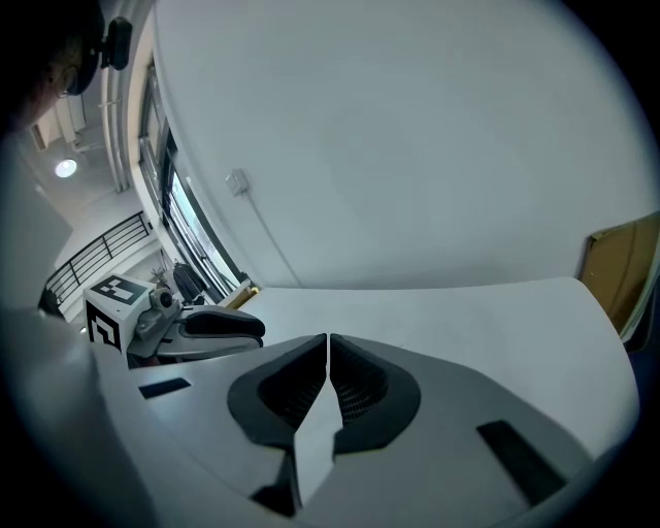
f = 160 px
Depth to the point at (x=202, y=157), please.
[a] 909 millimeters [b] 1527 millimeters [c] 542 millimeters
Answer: c
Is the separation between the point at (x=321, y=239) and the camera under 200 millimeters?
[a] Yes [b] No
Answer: b
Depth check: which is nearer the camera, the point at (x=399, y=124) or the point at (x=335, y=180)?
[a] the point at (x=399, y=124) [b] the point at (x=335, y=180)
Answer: a
